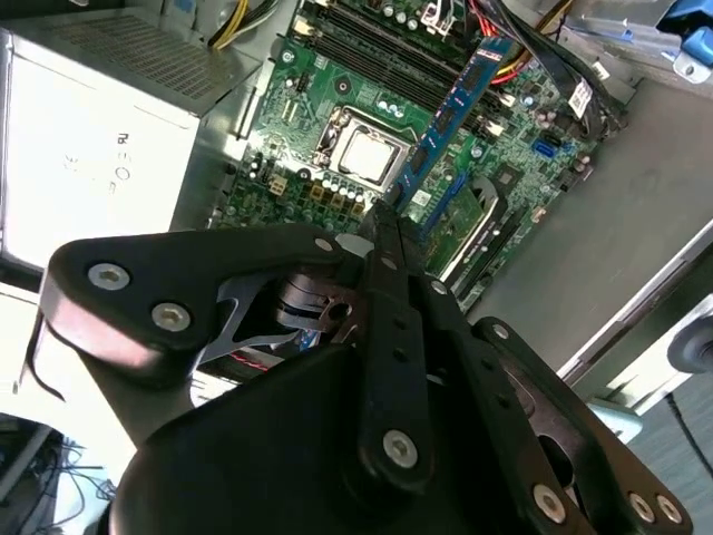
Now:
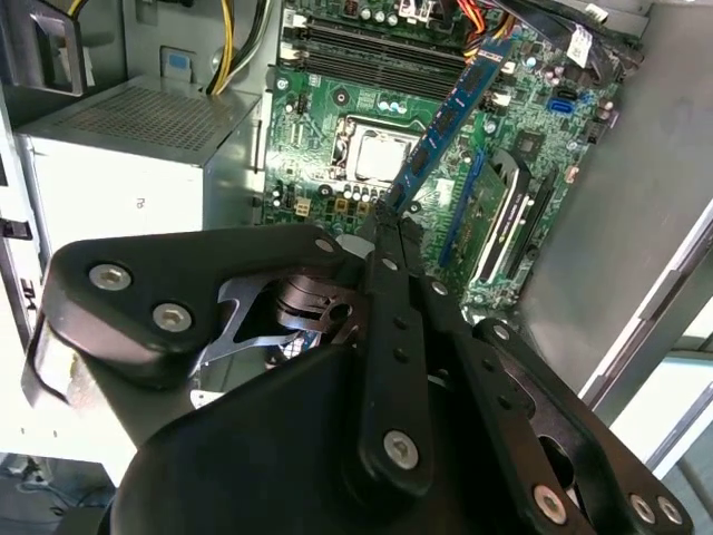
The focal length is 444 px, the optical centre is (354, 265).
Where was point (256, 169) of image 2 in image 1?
[239, 136]
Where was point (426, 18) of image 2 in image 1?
[445, 32]
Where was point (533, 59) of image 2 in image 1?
[530, 99]
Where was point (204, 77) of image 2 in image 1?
[207, 27]
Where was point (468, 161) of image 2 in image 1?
[449, 179]
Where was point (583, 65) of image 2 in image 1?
[580, 115]
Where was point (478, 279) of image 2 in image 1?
hidden
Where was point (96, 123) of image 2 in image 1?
[89, 41]
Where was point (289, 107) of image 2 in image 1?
[289, 82]
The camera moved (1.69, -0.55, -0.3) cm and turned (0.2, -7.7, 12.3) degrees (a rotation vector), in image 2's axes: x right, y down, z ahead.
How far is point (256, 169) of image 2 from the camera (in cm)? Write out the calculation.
In image 1: (239, 136)
Lens distortion: small
With the camera's turn undone = (239, 136) rotated by (-0.2, 7.7, -12.3) degrees = (277, 162)
Disparity in x = 277 - 256 = 21 px
Pixels from centre = 277 - 354 = -77 px
Depth = (focal length · move right - pixels from centre · move ahead) / disparity = (444 · 1.69 - (-77) · (-0.3)) / 21 = (750.36 - 23.1) / 21 = 727.26 / 21 = 34.6 cm
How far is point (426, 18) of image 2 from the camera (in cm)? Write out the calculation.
In image 1: (445, 32)
Lens distortion: small
With the camera's turn undone = (445, 32) rotated by (-0.2, 7.7, -12.3) degrees = (455, 6)
Disparity in x = 455 - 426 = 29 px
Pixels from centre = 455 - 354 = 101 px
Depth = (focal length · move right - pixels from centre · move ahead) / disparity = (444 · 1.69 - 101 · (-0.3)) / 29 = (750.36 - (-30.3)) / 29 = 780.66 / 29 = 26.9 cm
